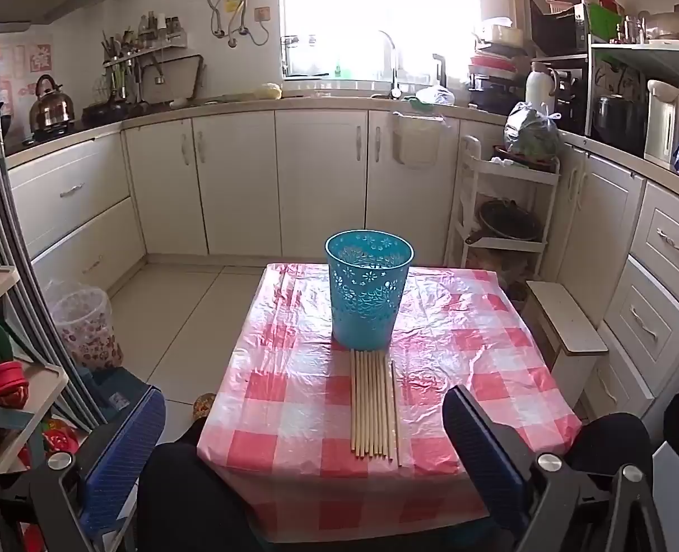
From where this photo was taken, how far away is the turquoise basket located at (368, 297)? 1.7 feet
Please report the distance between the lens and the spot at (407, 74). 5.7 feet
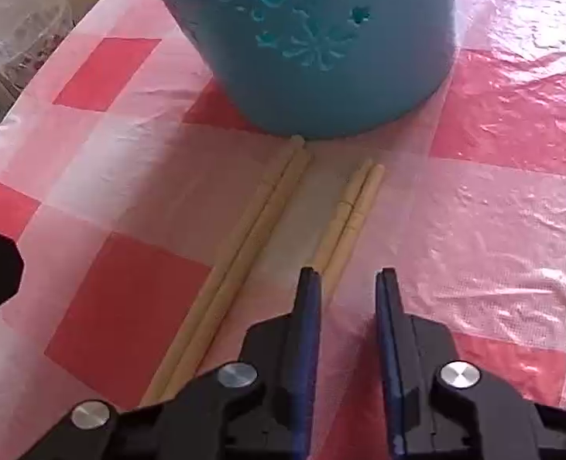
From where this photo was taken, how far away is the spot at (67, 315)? 0.5 feet
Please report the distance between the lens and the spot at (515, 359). 0.4 feet
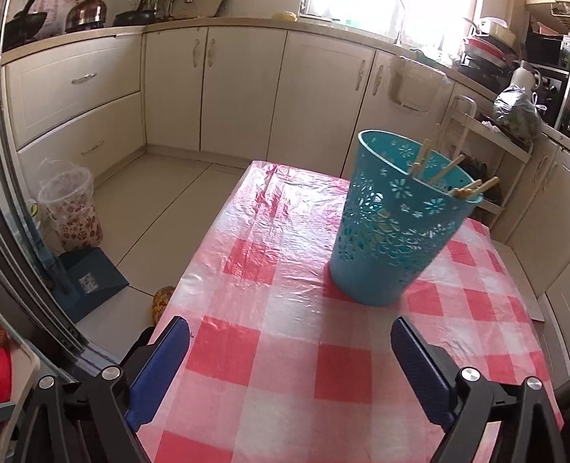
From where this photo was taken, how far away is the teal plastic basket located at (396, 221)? 0.7 feet
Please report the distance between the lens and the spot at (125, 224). 3.2 feet
